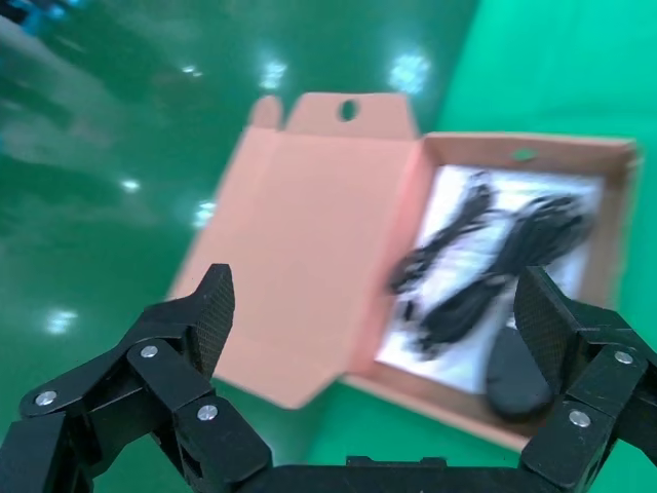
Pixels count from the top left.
> How do point (x=293, y=267) and point (x=171, y=233) compare, which is closer to the camera?
Point (x=293, y=267)
> Give the 3D distance separating point (x=188, y=189) and point (x=152, y=211). (in meters) No need to be exact.
About 0.07 metres
> what depth is point (x=283, y=59) at
(in meters) No need to be exact.
About 0.61 metres
> Range to point (x=656, y=285), in meters? No need to be exact.
About 0.31 metres
> Distance of point (x=188, y=189) from the lens, in meters? No need to be exact.
About 0.62 metres
> Give me the depth of point (x=515, y=57). (in meters) No need to be exact.
About 0.43 metres
